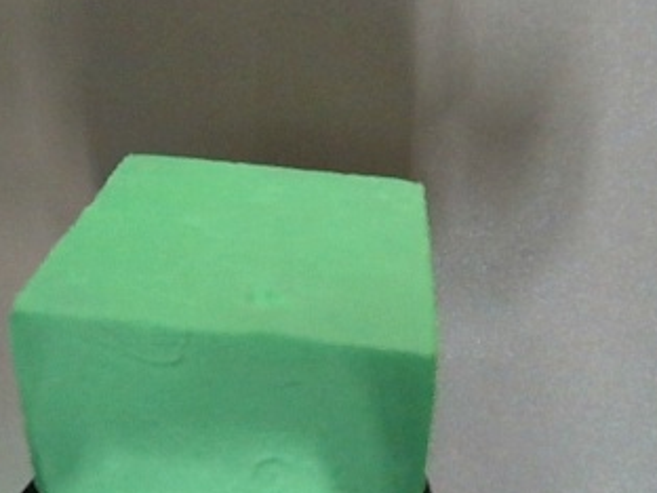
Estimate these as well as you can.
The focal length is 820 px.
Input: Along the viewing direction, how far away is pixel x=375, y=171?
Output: 18 cm
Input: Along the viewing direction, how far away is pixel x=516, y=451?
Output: 20 cm
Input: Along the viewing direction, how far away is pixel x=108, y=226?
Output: 14 cm
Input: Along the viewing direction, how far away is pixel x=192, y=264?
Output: 13 cm
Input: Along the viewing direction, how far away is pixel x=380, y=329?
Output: 12 cm
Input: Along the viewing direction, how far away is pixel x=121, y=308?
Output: 12 cm
